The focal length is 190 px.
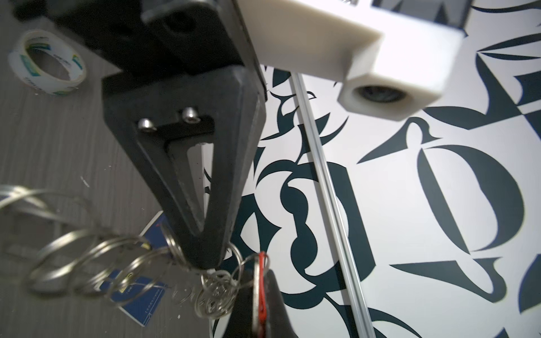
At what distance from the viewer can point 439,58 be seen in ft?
0.202

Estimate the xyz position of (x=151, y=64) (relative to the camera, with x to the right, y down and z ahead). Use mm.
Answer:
(-42, -39, 75)

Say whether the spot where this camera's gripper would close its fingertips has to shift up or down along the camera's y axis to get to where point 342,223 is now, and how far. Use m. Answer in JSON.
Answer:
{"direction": "down", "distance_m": 0.069}

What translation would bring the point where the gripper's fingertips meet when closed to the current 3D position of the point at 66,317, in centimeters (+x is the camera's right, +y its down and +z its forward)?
(-30.1, 16.7, 20.3)

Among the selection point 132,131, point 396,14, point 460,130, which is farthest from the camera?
point 460,130

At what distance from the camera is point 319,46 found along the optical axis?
0.078 metres

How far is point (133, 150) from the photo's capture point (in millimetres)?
86

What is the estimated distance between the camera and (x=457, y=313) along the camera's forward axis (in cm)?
36.2

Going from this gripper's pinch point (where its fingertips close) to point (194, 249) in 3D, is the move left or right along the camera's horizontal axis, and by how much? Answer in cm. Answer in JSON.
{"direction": "left", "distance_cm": 2.9}

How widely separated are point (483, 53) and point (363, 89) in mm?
620

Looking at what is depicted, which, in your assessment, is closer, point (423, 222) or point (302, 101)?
point (423, 222)

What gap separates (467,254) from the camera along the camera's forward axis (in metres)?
0.373

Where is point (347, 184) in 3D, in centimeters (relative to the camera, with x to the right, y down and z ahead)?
(23.6, 3.3, 50.0)

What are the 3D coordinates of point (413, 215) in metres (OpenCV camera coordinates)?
(0.349, 0.094, 0.424)

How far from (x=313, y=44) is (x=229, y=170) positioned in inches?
2.37

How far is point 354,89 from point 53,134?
488 mm

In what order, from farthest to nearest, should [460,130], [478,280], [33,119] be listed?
[460,130], [478,280], [33,119]

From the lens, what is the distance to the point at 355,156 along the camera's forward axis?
1.658ft

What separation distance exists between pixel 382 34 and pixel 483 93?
0.582m

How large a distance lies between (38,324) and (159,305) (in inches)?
7.78

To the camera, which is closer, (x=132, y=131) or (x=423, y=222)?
(x=132, y=131)

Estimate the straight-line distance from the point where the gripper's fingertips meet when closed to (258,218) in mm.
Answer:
510

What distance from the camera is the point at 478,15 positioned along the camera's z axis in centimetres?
44.7

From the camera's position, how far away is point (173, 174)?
3.78 inches

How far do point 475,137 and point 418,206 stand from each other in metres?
0.177

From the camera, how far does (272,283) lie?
81 millimetres
